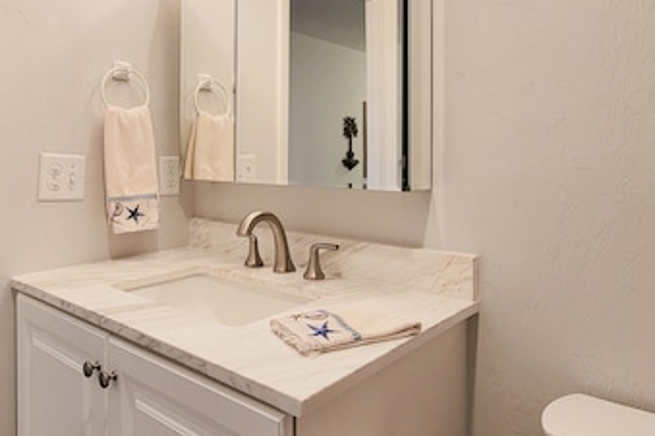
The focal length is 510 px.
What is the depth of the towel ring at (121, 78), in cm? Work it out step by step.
Edge pixels: (99, 85), (148, 85)
Real size ~ 14.3 cm
Size in the image = 148 - 99 = 49 px
Distance from the camera = focal length * real size / size in the image = 510 * 14.3 / 49 = 148.8 cm
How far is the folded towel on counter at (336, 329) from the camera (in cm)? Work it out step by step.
Edge pixels: (285, 344), (418, 321)
Real size ~ 22.8 cm
Size in the image = sqrt((418 - 285)**2 + (344 - 321)**2) = 135 px
Distance from the camera = focal length * real size / size in the image = 510 * 22.8 / 135 = 86.1 cm
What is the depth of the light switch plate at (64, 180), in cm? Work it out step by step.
Edge pixels: (37, 177), (85, 177)
Real size ~ 12.7 cm
Size in the image = 85 - 37 = 48 px
Distance from the camera = focal length * real size / size in the image = 510 * 12.7 / 48 = 134.9 cm
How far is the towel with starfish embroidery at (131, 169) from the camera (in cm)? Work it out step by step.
Edge pixels: (127, 107), (134, 232)
Real size ~ 35.5 cm
Size in the image = sqrt((134 - 127)**2 + (232 - 107)**2) = 125 px
Distance from the camera = focal length * real size / size in the image = 510 * 35.5 / 125 = 144.8 cm
